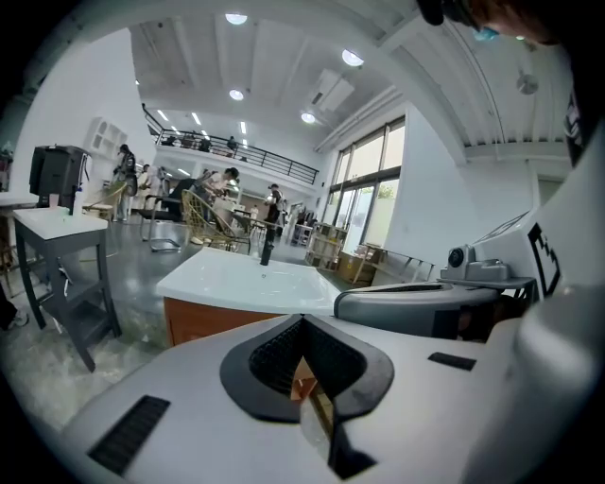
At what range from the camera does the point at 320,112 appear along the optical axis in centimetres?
404.1

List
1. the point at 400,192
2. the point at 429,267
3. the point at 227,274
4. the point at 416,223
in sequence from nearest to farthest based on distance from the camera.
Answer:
the point at 227,274 < the point at 429,267 < the point at 416,223 < the point at 400,192

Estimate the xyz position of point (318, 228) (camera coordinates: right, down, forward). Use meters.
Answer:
(0.341, -0.301, 2.790)

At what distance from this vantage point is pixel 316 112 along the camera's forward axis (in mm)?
4086

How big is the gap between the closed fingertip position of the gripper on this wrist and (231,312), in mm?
312

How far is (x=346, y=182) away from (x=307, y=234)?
2272 millimetres

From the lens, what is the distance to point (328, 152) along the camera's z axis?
5.662 metres

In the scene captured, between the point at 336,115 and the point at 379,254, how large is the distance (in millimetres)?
5148

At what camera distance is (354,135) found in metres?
4.176

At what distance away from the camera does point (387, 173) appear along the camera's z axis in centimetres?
303.0

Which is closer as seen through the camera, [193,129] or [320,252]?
[320,252]

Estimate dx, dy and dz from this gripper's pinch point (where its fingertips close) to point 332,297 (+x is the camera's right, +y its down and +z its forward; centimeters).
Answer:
(10.9, 14.7, 39.5)

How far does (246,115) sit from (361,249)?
619.9 centimetres

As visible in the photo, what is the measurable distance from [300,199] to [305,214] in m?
0.989

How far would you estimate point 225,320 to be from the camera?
32.5cm

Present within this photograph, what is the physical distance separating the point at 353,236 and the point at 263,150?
191.83 inches

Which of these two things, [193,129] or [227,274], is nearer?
[227,274]

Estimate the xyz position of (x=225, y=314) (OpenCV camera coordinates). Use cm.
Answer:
(-19.5, 18.3, 32.2)

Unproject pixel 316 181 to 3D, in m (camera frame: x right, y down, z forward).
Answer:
(0.691, -2.821, 6.096)

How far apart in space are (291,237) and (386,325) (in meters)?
5.461

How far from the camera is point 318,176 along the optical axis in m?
6.049

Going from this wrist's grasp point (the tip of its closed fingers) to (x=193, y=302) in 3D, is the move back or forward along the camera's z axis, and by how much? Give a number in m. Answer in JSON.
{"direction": "forward", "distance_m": 0.181}

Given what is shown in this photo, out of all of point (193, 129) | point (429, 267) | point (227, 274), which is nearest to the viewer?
point (227, 274)

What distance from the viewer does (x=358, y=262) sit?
238.4cm

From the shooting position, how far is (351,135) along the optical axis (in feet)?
13.825

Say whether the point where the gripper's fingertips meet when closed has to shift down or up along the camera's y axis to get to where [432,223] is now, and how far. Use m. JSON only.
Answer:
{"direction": "up", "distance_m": 0.368}

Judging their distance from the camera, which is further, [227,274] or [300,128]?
[300,128]
